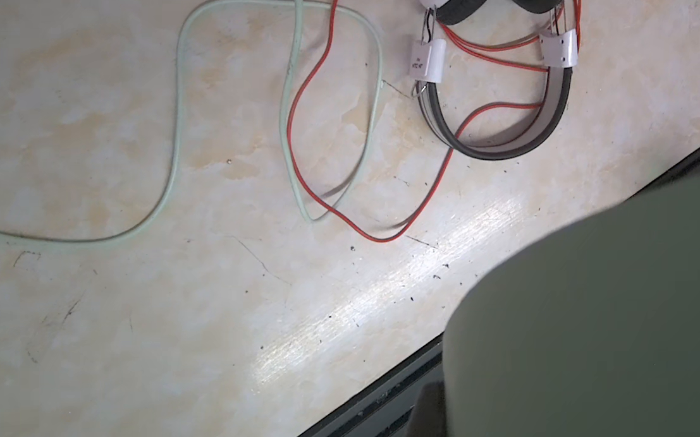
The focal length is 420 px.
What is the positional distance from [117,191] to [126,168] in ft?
0.056

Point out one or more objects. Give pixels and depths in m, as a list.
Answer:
- counter (35, 362): 0.380 m

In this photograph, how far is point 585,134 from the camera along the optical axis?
43.3cm

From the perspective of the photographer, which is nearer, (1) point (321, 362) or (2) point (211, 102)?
(2) point (211, 102)

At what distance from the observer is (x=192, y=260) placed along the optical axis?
386mm

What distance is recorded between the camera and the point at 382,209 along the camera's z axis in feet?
1.332

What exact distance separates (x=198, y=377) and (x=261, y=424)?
0.067m

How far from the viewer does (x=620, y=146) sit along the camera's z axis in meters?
0.443

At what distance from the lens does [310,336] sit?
16.27 inches

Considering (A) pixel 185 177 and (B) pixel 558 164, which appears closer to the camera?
(A) pixel 185 177

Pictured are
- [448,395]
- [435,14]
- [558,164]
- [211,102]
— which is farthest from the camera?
[558,164]

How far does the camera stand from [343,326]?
16.39 inches

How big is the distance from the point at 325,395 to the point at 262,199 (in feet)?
0.582

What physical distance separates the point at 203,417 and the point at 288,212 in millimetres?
169

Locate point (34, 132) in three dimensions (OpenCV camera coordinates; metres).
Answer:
(-0.214, -0.060, 0.355)

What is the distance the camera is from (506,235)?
0.433 meters

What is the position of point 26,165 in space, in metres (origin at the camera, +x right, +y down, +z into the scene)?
(-0.218, -0.039, 0.358)

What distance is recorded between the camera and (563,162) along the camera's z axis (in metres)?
0.433
